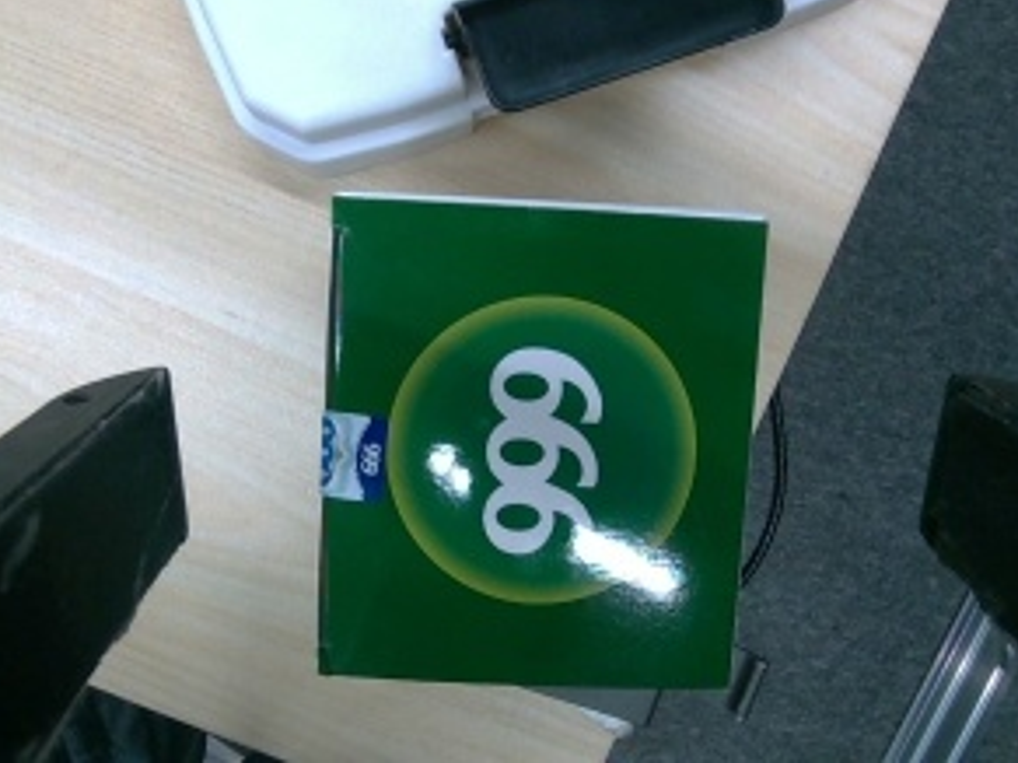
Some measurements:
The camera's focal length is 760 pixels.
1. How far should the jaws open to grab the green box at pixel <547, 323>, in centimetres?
The green box at pixel <547, 323> measures 7.3cm across.
